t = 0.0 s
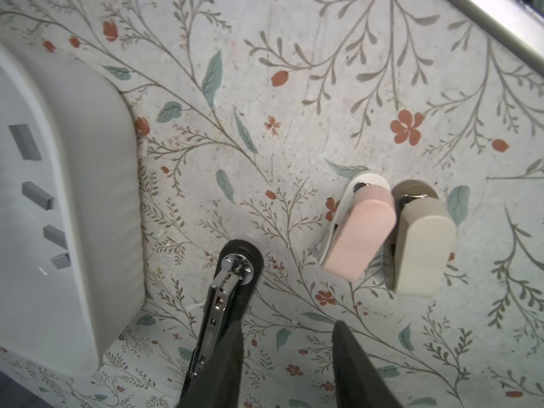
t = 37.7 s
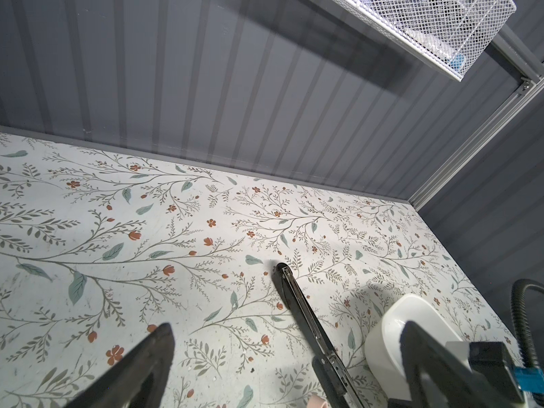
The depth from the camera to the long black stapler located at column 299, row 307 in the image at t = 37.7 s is 35 cm.
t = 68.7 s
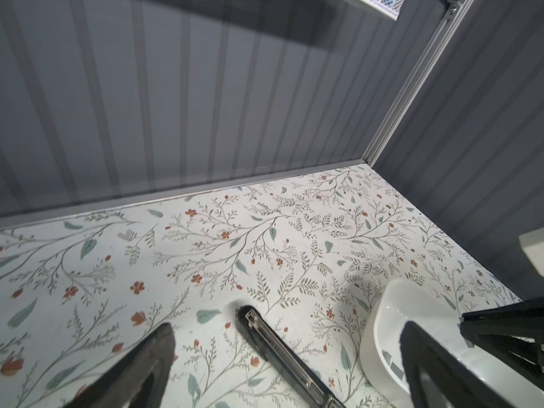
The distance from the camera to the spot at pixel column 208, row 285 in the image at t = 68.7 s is 35 cm.
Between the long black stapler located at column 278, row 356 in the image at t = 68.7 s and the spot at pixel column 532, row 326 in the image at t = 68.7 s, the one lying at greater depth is the long black stapler located at column 278, row 356 in the image at t = 68.7 s.
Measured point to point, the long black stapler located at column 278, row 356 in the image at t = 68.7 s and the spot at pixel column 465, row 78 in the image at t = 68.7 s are 76 cm apart.
